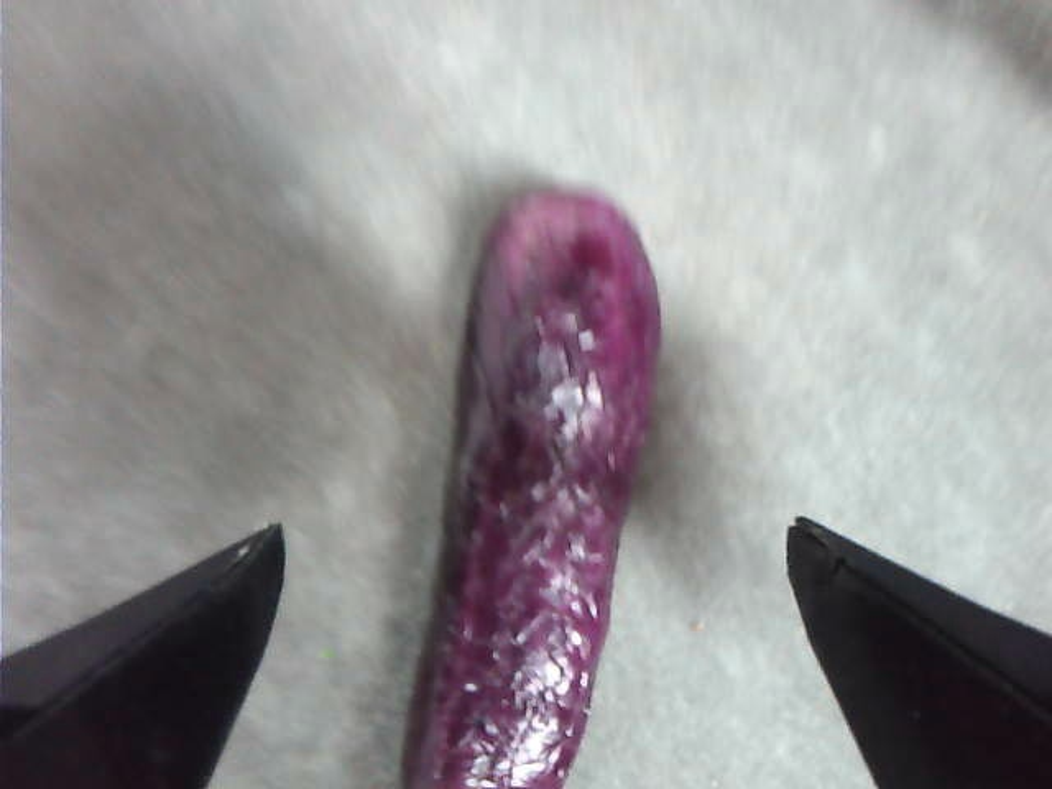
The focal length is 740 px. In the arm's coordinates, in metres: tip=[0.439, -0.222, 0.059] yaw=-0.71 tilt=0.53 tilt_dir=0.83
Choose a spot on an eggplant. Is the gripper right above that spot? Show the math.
Eggplant: pixel (551, 528)
Where the gripper would land: (537, 544)
Offset right in the picture ≈ 0.003 m
Offset up in the picture ≈ 0.003 m
Picture right, in the arm's axes = (cos(yaw), sin(yaw)) = (cos(-0.71), sin(-0.71)) = (0.758, -0.652)
Picture up, in the arm's axes = (-sin(yaw), cos(yaw)) = (0.652, 0.758)
Move = offset right × picture right + offset up × picture up = 0.003 × (0.758, -0.652) + 0.003 × (0.652, 0.758) = (0.004, 0.000) m
Goal = tip + move = (0.439, -0.222) + (0.004, 0.000) = (0.443, -0.222) m
Length of the move = √(0.004² + 0.000²) = 0.004 m
Lined up (within 0.02 m)? 0.004 < 0.02, so yes
